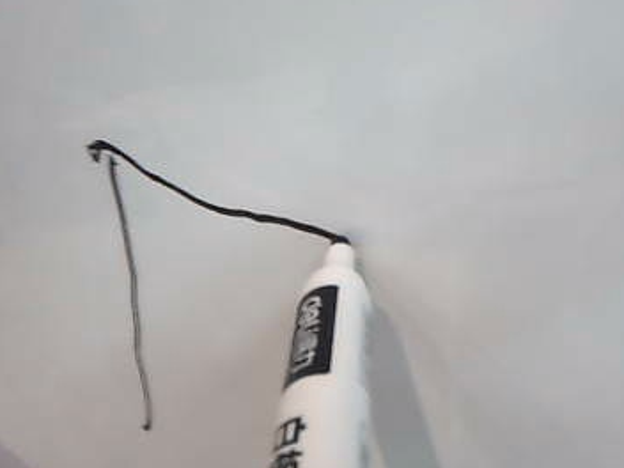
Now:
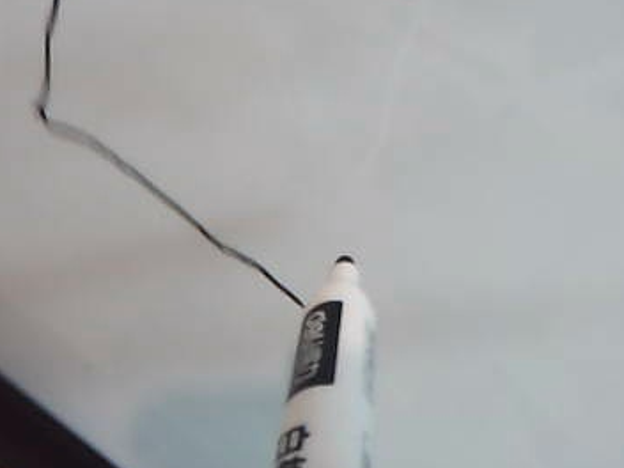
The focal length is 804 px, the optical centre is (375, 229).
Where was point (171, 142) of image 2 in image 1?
[255, 449]
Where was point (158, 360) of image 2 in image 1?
out of view
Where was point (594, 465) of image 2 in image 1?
out of view
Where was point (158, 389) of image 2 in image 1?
out of view
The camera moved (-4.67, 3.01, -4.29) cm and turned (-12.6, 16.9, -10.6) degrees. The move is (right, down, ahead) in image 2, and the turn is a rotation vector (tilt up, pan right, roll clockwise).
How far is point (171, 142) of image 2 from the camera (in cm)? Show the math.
Same point in image 1: (255, 449)
Lens distortion: small
With the camera's turn undone = (255, 449) rotated by (12.6, -16.9, 10.6) degrees = (-23, 229)
Disparity in x = -23 − 171 = -194 px
Pixels from centre = -23 − 375 = -398 px
Depth = (focal length × move right − pixels from centre × move ahead) / disparity = (804 × (-4.67) − (-398) × (-4.29)) / (-194) = (-3754.68 − 1707.42) / (-194) = -5462.1 / (-194) = 28.2 cm
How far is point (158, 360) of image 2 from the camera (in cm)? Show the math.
Same point in image 1: out of view, so can't triangulate
Estimated depth ≈ 33.8 cm
